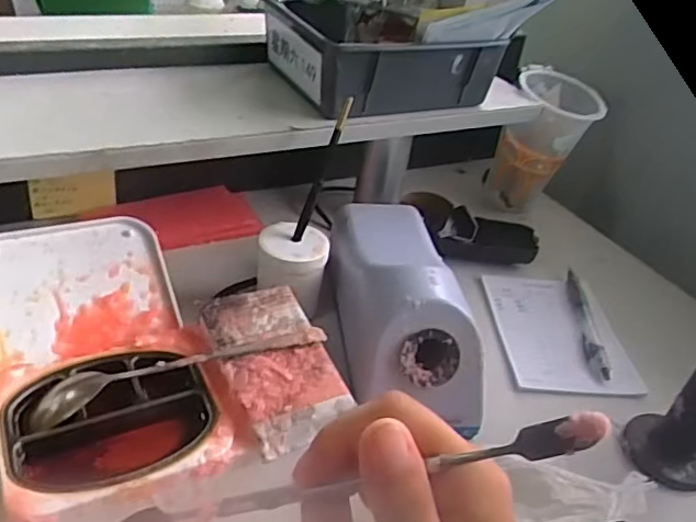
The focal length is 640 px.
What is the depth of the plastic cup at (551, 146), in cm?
67.0
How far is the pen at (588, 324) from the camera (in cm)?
55.9
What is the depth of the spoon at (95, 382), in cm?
39.7
